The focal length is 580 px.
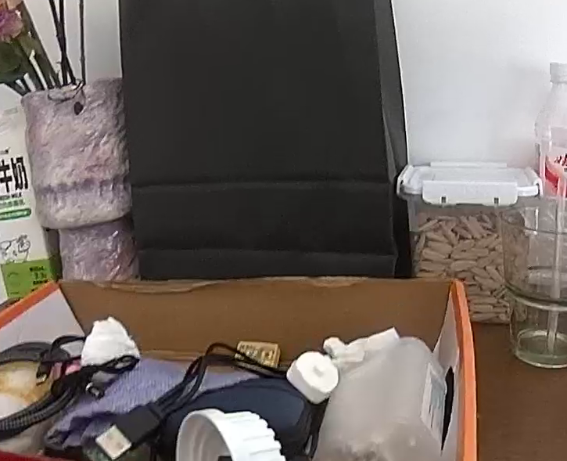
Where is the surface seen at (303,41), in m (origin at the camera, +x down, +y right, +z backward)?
(-0.158, 0.017, -0.468)

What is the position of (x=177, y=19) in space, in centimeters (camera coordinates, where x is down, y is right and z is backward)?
(-19.8, -9.5, -50.9)

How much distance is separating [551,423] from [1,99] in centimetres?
74.8

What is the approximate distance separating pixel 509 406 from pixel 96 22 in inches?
23.48

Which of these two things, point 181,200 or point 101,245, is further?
point 101,245

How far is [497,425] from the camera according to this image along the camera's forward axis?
337 mm

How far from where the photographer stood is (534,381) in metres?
0.382

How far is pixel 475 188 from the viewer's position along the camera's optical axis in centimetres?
44.8

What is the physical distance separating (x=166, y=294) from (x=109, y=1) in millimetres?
389

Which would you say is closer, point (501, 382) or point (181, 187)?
point (501, 382)

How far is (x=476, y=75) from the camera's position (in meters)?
0.536

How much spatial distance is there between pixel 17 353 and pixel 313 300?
0.209 m

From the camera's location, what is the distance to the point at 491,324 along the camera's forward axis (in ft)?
1.582

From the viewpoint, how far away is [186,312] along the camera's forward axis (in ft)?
1.463

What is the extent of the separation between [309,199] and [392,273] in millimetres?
95

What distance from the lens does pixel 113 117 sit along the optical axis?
1.870ft

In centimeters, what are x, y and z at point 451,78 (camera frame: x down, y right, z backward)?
(-15.4, 16.4, -54.5)

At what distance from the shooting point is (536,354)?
1.327ft

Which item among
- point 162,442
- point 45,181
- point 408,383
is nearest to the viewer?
point 162,442

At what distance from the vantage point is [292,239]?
51.7cm

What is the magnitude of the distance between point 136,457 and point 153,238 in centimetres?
34.4

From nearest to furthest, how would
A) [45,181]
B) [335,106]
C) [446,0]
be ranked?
[335,106] → [446,0] → [45,181]

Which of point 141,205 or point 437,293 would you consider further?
point 141,205
